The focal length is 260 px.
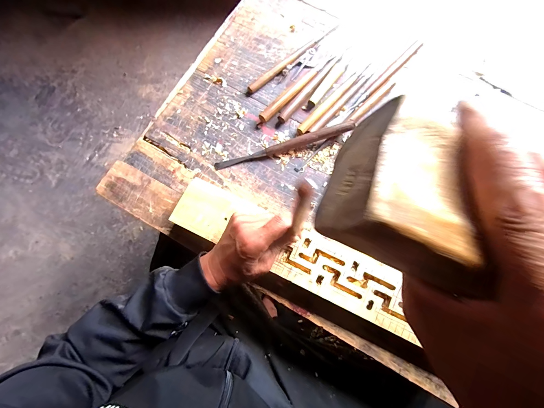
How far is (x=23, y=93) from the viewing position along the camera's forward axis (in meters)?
1.03

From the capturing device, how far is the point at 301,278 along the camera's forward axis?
1.274 feet

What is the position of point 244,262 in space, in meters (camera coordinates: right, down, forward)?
(-0.034, 0.072, 0.317)

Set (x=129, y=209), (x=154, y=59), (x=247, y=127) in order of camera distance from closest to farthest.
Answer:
(x=129, y=209) → (x=247, y=127) → (x=154, y=59)

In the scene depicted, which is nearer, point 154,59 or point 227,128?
point 227,128

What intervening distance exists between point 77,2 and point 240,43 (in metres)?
1.24

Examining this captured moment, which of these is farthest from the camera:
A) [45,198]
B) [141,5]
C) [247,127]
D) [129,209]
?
[141,5]

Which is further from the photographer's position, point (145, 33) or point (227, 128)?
point (145, 33)

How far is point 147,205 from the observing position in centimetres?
43.9

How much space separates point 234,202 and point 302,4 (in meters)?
0.46

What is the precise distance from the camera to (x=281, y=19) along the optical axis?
1.759 ft

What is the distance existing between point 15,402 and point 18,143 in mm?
1106

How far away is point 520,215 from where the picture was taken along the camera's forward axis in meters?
0.09

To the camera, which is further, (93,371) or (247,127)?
(247,127)

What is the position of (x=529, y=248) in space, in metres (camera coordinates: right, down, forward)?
(0.092, 0.016, 0.092)

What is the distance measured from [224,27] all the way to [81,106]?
82.0 centimetres

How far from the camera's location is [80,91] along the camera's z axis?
3.403 feet

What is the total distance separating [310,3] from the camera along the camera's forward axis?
54.6 cm

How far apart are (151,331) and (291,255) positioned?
0.21m

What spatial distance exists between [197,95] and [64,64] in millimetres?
990

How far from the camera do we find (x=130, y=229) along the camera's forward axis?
90.0 centimetres

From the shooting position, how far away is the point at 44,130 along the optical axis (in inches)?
38.61

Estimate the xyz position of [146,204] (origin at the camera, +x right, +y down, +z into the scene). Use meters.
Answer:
(-0.215, 0.000, 0.439)
